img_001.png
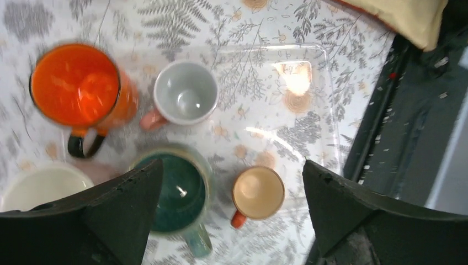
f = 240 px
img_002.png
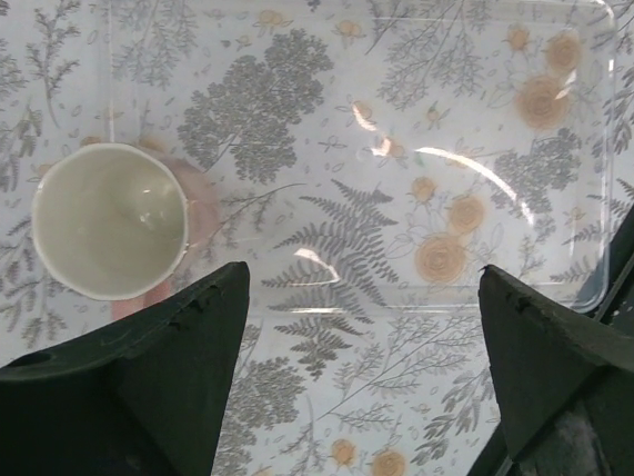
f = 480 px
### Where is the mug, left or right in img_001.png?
left

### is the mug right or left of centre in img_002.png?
left

